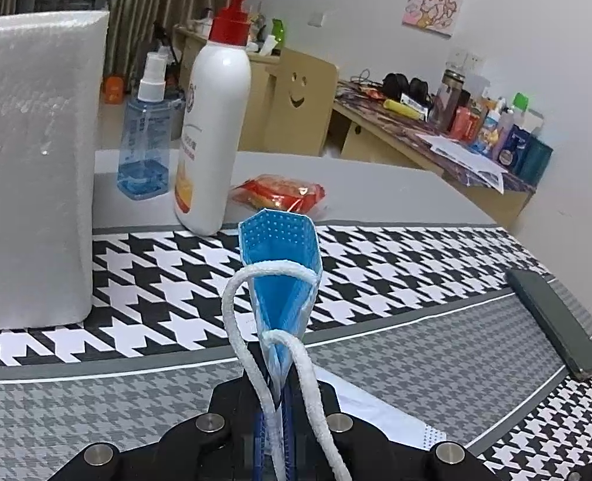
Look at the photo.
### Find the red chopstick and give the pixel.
I can't spot any red chopstick.

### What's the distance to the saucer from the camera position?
This image doesn't seem to have a saucer in it.

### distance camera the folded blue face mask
8.2 cm or so.

